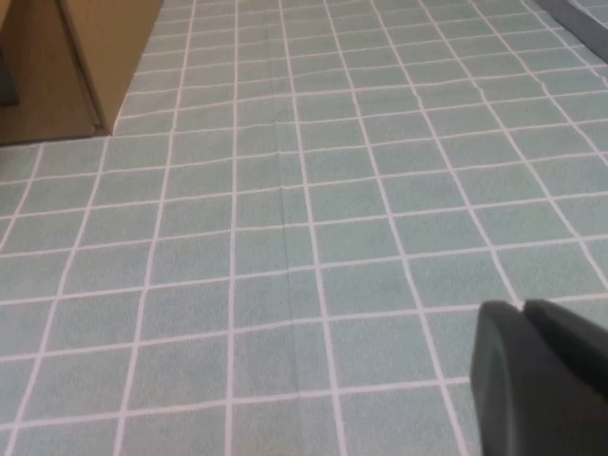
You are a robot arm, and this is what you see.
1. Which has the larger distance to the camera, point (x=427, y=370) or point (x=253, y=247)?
Point (x=253, y=247)
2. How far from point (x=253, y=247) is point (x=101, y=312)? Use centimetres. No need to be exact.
9 cm
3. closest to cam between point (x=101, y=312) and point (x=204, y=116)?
Point (x=101, y=312)
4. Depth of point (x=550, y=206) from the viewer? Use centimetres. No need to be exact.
35 cm
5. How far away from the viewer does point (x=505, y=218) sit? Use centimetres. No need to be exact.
34 cm
